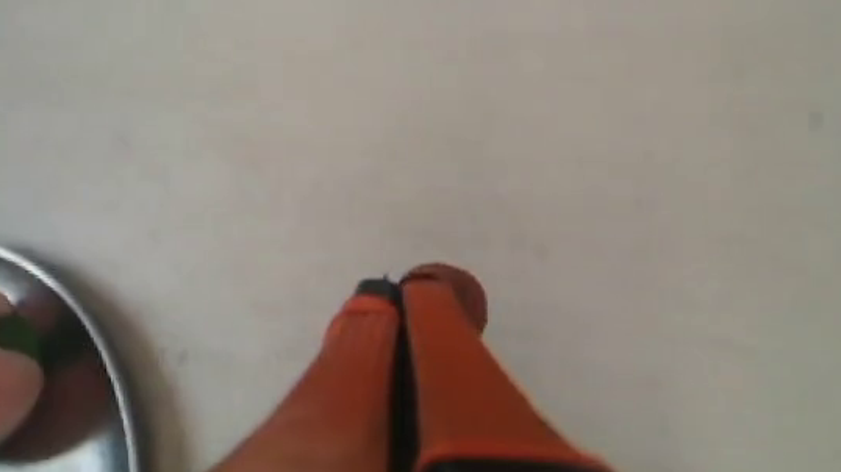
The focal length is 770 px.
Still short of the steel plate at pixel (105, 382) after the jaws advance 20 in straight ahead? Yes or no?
No

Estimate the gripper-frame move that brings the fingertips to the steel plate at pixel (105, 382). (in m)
It's 0.131 m left, 0.154 m down and 0.186 m forward.

